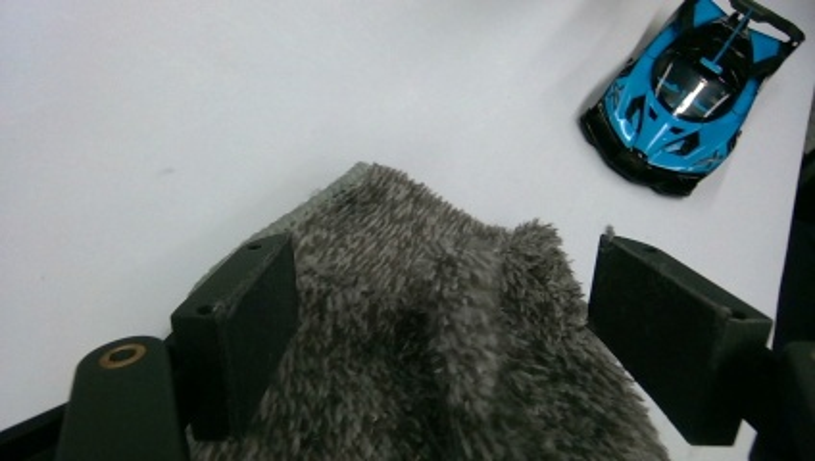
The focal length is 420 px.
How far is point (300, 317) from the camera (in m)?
0.11
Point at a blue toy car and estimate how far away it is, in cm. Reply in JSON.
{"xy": [660, 125], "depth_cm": 20.4}
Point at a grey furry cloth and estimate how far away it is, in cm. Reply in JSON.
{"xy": [448, 365], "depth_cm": 9.3}
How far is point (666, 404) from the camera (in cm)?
7.6
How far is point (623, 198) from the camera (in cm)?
20.6
